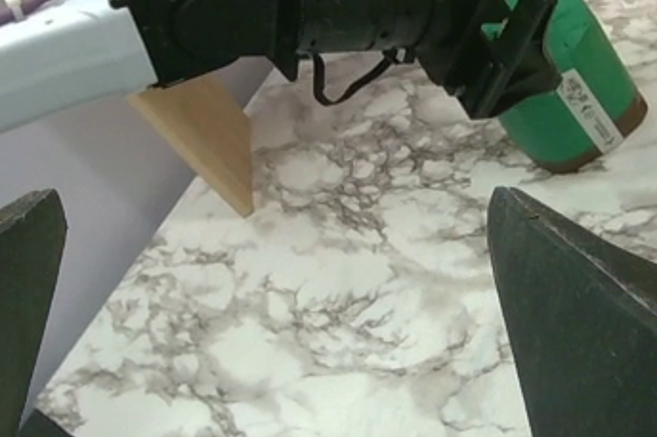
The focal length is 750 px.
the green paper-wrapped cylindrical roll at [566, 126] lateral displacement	20.1 cm right
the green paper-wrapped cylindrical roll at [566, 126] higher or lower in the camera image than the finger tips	higher
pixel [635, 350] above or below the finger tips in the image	below
